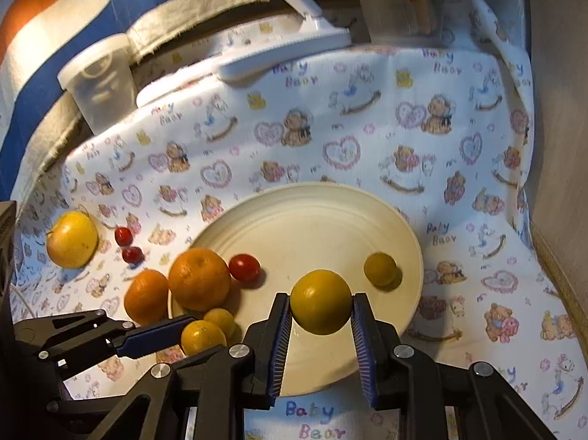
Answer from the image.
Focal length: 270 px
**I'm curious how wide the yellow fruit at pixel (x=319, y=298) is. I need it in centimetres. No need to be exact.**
roughly 3 cm

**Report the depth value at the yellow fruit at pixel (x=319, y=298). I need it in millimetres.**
roughly 109 mm

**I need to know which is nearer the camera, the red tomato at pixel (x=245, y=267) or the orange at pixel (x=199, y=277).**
the orange

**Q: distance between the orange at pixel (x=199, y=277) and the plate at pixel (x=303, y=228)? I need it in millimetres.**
roughly 107 mm

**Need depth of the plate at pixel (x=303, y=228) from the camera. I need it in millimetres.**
roughly 246 mm

